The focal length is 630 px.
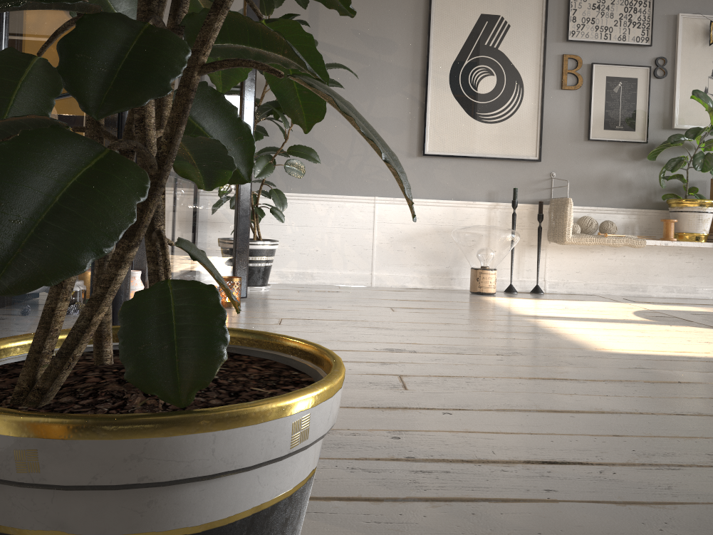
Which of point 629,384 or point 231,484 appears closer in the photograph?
point 231,484

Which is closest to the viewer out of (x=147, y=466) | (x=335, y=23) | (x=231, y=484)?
(x=147, y=466)

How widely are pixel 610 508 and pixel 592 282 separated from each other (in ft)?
11.7

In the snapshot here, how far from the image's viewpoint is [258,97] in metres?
4.10

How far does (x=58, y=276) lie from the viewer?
35 centimetres

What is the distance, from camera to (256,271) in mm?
3615

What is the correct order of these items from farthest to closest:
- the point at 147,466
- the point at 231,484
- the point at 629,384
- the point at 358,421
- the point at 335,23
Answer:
the point at 335,23 → the point at 629,384 → the point at 358,421 → the point at 231,484 → the point at 147,466

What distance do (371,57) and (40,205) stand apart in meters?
4.02

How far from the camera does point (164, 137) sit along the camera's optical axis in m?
0.49

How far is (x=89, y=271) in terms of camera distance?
1148 mm

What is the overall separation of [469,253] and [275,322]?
67.3 inches

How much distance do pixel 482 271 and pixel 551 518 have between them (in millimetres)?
3043

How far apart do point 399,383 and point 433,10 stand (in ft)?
10.4

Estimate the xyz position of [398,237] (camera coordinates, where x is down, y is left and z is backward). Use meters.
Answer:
(-0.20, -0.28, -4.23)

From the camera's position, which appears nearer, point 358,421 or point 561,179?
point 358,421

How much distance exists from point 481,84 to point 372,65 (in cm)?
75

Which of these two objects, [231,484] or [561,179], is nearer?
[231,484]

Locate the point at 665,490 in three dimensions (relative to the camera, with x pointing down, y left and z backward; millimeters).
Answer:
(373, -519, -1087)

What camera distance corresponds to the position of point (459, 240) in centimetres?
392

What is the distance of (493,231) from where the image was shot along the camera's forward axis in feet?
12.5

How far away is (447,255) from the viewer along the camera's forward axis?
4.26 metres

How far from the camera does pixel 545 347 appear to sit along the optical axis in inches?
91.3

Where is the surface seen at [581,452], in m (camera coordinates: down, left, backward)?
(0.36, -0.44, -1.25)
